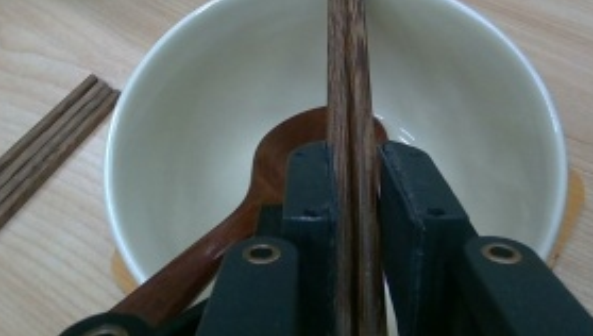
the spot at pixel (103, 90) to the cream bowl at (185, 88) dist = 8.6 centimeters
depth of the spot at pixel (47, 169) = 20.0 centimeters
the spot at pixel (103, 90) depth (from camera) = 21.6 centimeters
farther target (the spot at pixel (268, 118), the cream bowl at (185, 88)) = the spot at pixel (268, 118)
camera range gap the spot at pixel (130, 43) over the spot at pixel (92, 213) = 4.0 centimeters
